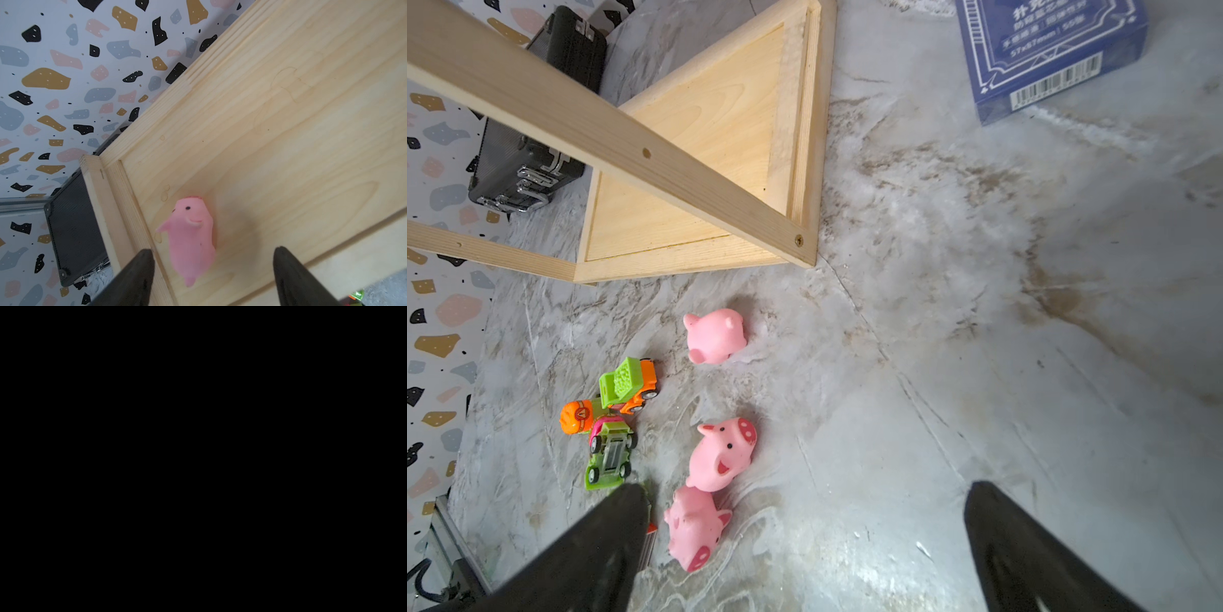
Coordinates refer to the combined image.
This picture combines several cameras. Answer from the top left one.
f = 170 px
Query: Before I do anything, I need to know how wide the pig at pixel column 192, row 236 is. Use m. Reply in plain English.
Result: About 0.032 m, judging by the image.
